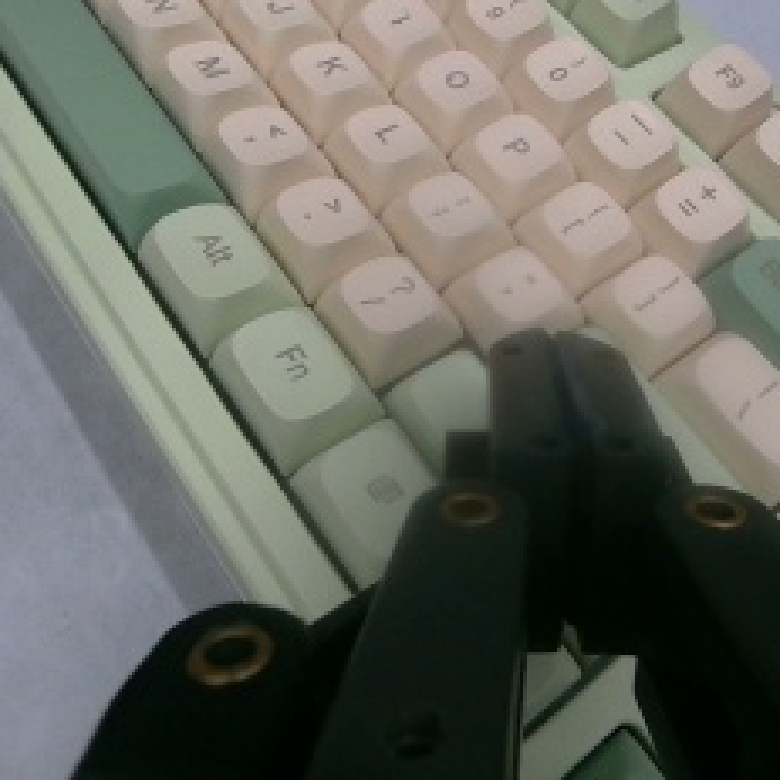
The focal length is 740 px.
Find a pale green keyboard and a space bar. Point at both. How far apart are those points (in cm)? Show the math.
Pale green keyboard: at (342, 170), depth ≈ 13.0 cm
Space bar: at (140, 167), depth ≈ 11.9 cm
Difference in the image plane ≈ 3.1 cm
Depth difference = 13.0 - 11.9 = 1.1 cm
Straight-line distance = √(difference in the image plane² + depth difference²) = √(3.1² + 1.1²) = 3.3 cm
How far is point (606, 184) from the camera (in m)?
0.135
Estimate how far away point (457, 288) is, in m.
0.120
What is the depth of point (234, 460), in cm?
10.6
